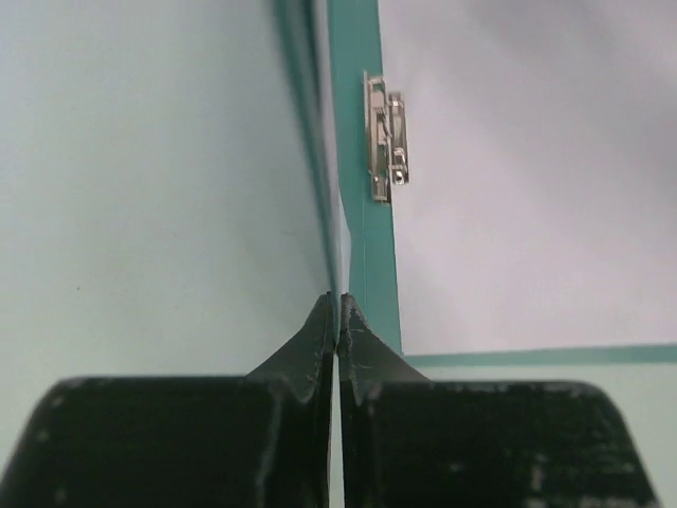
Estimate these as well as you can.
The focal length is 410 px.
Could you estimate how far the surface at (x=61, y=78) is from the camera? 351 mm
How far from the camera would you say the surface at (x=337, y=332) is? 111 mm
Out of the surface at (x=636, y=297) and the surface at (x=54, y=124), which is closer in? the surface at (x=636, y=297)
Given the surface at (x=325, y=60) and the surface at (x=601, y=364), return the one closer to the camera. the surface at (x=601, y=364)
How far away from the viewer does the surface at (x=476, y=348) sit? 259 mm
